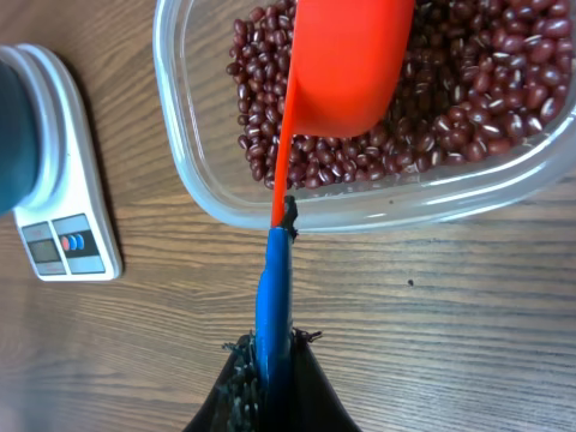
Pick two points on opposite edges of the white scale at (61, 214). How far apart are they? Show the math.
Physical span: about 21.3 cm
Opposite edges: (20, 44), (77, 280)
Span in pixels = sqrt((77 - 20)^2 + (280 - 44)^2) = 243 px
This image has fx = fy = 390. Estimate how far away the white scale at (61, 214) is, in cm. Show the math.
Distance from the camera = focal length * physical span / span in pixels = 390 * 21.3 / 243 = 34.2 cm
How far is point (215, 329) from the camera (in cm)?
28.8
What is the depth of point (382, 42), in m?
0.11
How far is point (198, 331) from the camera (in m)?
0.30
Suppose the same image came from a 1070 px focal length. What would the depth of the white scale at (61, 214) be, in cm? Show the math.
Distance from the camera = focal length * physical span / span in pixels = 1070 * 21.3 / 243 = 93.8 cm
